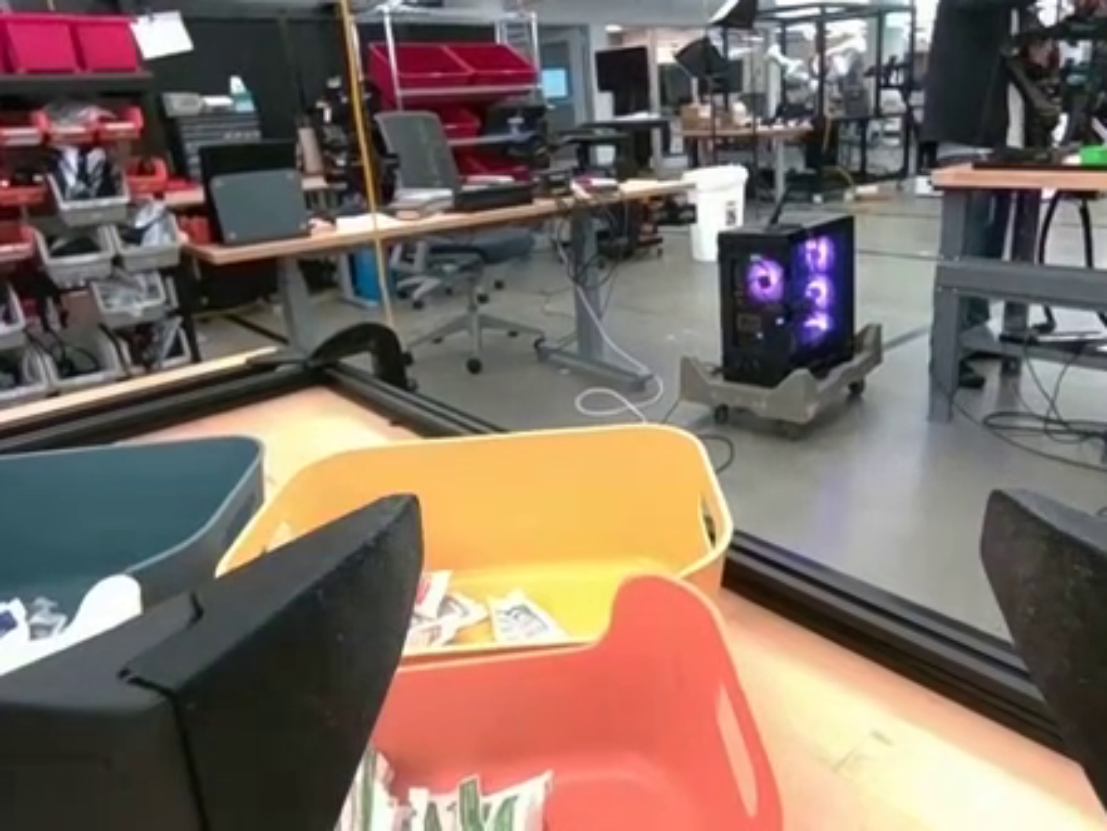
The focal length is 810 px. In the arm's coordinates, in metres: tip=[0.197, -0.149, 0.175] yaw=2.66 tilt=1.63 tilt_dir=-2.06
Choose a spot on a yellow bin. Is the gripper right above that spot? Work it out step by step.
Yellow bin: at (563, 508)
Going straight down, the gripper lands: below the image
Gap right in the image ≈ -0.052 m
Gap up in the image ≈ 0.304 m
Image right, in the arm's axes = (cos(yaw), sin(yaw)) = (cos(2.66), sin(2.66)) = (-0.886, 0.463)
Image up, in the arm's axes = (-sin(yaw), cos(yaw)) = (-0.463, -0.886)
Move = gap right × image right + gap up × image up = -0.052 × (-0.886, 0.463) + 0.304 × (-0.463, -0.886) = (-0.095, -0.293) m
New position = tip + move = (0.197, -0.149) + (-0.095, -0.293) = (0.102, -0.442) m
Distance to move = √((-0.095)² + (-0.293)²) = 0.308 m
Lined up (within 0.02 m)? 0.308 ≥ 0.02, so no
